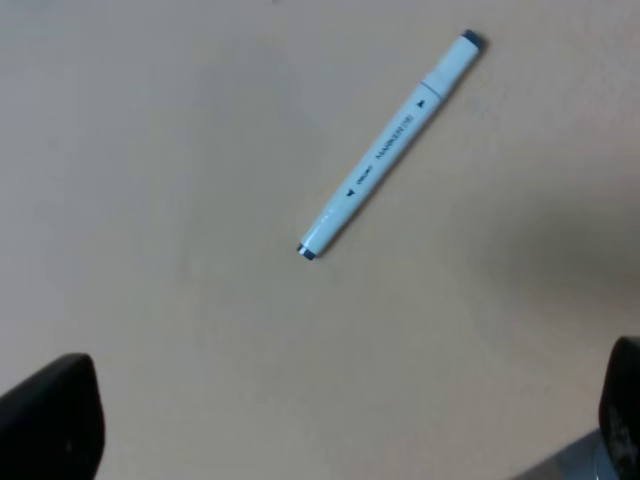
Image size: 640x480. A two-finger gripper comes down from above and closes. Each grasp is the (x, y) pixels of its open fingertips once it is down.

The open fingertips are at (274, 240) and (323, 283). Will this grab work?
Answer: No

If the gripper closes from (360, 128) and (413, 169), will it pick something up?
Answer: Yes

